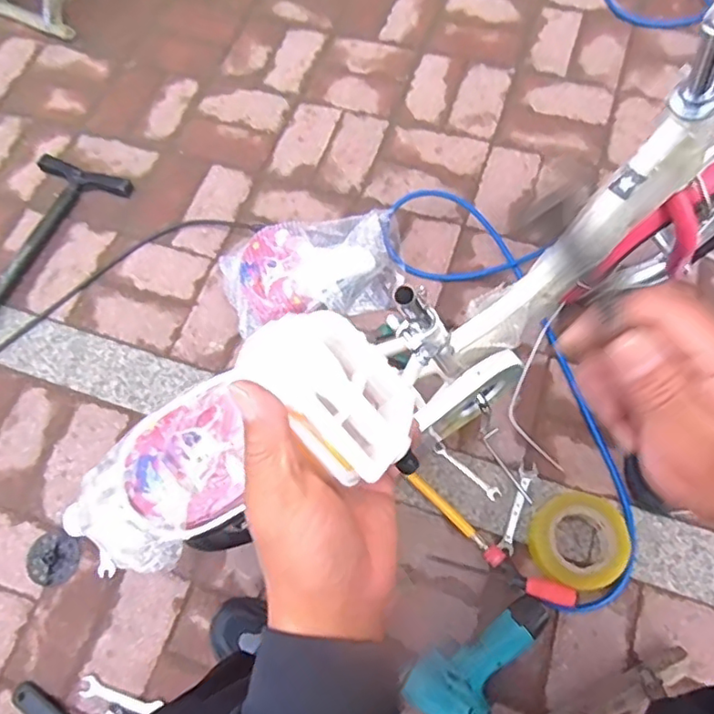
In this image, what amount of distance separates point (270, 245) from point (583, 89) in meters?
0.71

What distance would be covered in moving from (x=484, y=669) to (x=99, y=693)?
1.729ft

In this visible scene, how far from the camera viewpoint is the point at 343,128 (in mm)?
1188

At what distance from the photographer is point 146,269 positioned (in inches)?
43.14

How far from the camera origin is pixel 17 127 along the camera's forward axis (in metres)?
1.28

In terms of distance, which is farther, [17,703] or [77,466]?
[77,466]

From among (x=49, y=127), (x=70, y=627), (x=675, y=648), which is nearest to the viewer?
(x=675, y=648)

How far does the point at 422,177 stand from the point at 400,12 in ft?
1.56

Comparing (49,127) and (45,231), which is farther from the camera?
(49,127)

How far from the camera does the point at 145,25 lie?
136.6 cm

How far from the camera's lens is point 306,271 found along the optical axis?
95.5 cm

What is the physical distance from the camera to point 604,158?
1098mm

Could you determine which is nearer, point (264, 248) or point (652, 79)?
point (264, 248)

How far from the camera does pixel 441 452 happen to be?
0.91 meters

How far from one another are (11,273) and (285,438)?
1027 mm

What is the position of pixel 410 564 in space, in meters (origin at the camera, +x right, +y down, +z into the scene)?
(0.077, 0.298, 0.853)

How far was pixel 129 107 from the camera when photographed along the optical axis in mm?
1272

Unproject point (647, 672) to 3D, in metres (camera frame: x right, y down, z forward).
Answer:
(0.373, 0.405, 0.758)

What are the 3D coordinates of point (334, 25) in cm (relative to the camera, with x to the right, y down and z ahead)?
(-5.0, -73.8, 132.8)

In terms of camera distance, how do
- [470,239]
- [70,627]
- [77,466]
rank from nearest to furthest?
[70,627] < [77,466] < [470,239]

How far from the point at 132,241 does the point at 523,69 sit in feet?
2.80

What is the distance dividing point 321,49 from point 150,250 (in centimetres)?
58.9

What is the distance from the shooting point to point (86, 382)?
3.317ft
